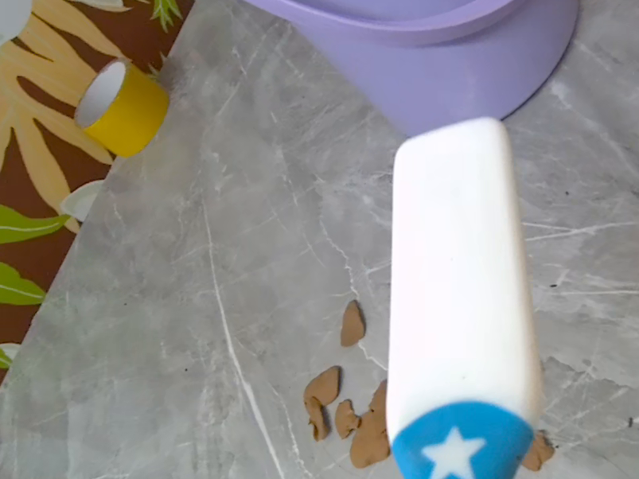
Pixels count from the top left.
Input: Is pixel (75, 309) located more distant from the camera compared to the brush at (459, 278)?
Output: Yep.
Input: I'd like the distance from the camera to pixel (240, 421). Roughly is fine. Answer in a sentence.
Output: It's about 39 cm away.
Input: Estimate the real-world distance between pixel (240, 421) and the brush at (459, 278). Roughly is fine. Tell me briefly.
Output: 30 cm
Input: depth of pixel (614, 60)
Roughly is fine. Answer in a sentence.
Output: It's 32 cm away.
